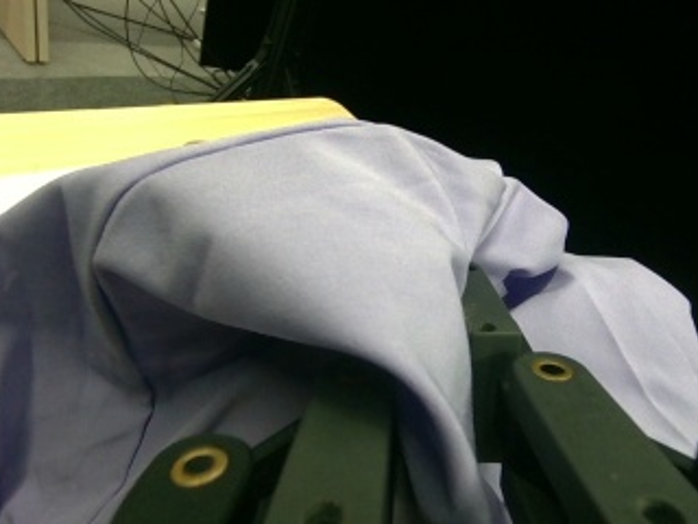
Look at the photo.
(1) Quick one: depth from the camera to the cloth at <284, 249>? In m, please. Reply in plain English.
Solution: Along the camera's viewing axis, the cloth at <284, 249> is 0.080 metres out.
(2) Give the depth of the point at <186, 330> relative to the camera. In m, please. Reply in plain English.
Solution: The camera sees the point at <186, 330> at a depth of 0.105 metres.
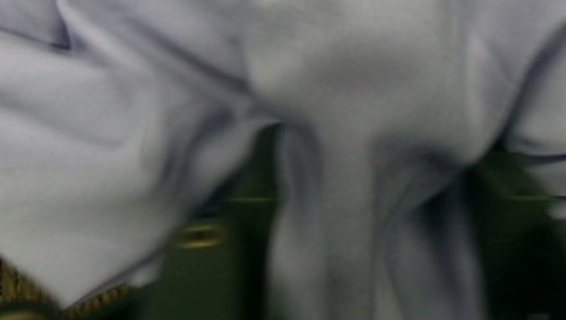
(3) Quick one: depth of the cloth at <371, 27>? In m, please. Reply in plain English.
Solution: Along the camera's viewing axis, the cloth at <371, 27> is 0.084 metres out.
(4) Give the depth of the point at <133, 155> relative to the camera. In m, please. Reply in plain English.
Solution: The camera sees the point at <133, 155> at a depth of 0.106 metres.
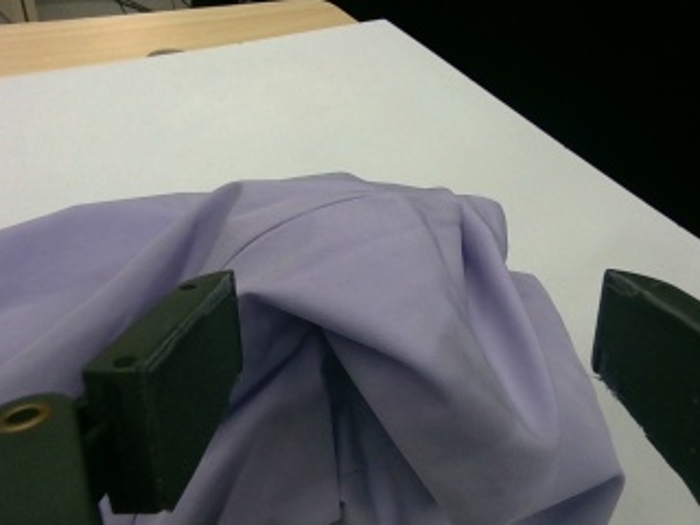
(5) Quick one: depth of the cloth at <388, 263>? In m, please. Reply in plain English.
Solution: Along the camera's viewing axis, the cloth at <388, 263> is 0.117 metres out.
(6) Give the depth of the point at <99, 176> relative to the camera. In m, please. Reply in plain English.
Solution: The camera sees the point at <99, 176> at a depth of 0.280 metres.
